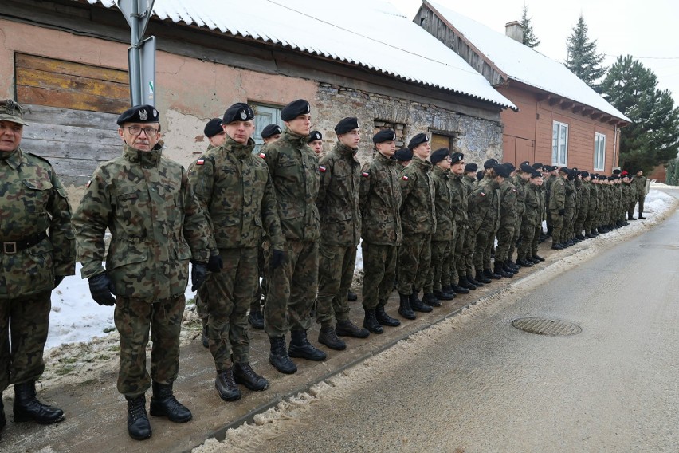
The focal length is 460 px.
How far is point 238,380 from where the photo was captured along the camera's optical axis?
3.50m

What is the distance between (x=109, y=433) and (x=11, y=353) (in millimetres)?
849

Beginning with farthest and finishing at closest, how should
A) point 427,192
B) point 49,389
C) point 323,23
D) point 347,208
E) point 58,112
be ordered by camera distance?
point 323,23
point 58,112
point 427,192
point 347,208
point 49,389

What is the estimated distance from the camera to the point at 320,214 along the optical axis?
4.39 m

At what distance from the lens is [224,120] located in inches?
133

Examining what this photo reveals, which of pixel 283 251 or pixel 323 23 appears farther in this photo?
pixel 323 23

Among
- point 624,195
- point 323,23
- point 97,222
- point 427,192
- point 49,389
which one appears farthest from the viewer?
point 624,195

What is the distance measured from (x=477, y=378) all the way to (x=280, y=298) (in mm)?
1723

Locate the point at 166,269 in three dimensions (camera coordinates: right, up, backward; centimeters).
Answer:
(-106, -26, -283)

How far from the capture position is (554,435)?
286 centimetres

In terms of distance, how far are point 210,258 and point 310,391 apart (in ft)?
4.07

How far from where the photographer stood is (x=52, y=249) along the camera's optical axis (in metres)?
3.00

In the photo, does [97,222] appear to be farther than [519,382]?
No

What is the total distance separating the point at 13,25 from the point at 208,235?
520 centimetres

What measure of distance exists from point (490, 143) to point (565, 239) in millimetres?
4213

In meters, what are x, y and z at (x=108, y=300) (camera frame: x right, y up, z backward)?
(-1.33, -0.43, -2.66)

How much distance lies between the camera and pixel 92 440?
2.74m

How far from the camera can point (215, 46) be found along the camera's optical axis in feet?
26.5

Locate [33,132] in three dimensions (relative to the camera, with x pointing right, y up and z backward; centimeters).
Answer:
(-414, 126, -623)

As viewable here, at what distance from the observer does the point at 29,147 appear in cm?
620

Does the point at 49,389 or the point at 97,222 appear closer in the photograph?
the point at 97,222

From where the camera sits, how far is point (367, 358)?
4102 mm

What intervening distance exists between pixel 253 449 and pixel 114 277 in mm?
1312
